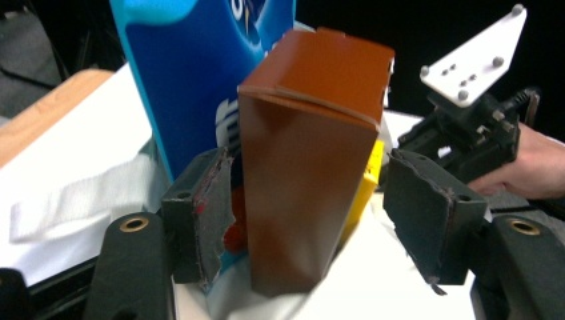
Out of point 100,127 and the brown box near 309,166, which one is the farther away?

point 100,127

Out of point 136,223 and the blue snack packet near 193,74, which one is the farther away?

the blue snack packet near 193,74

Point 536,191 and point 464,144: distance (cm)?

around 8.7cm

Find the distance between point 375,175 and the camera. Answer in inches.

around 7.2in

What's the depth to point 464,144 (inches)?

around 9.5in

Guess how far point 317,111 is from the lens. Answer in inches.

around 3.8in

